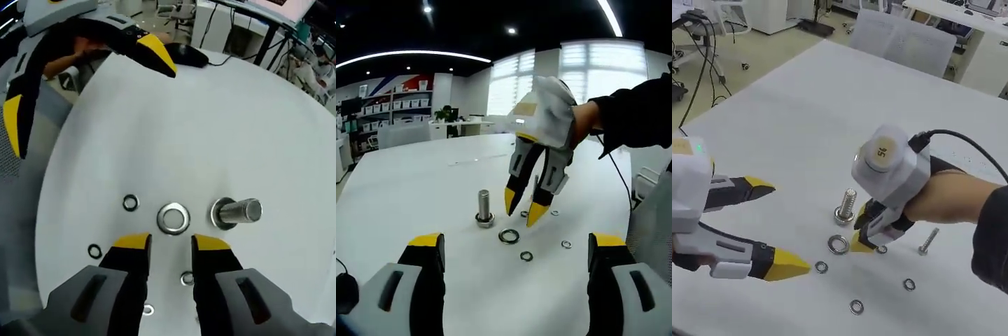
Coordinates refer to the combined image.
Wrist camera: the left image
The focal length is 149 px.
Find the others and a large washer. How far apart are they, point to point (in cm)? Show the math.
Others: pixel (130, 203), depth ≈ 15.7 cm
Large washer: pixel (173, 218), depth ≈ 15.3 cm
Gap in the image plane ≈ 5.0 cm
Depth gap = 15.7 - 15.3 = 0.4 cm
Distance = √(gap in the image plane² + depth gap²) = √(5.0² + 0.4²) = 5.0 cm
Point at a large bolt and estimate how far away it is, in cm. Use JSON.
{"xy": [237, 212], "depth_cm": 10.3}
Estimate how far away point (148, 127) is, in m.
0.19
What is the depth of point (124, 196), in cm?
15.9
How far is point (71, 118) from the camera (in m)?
0.19
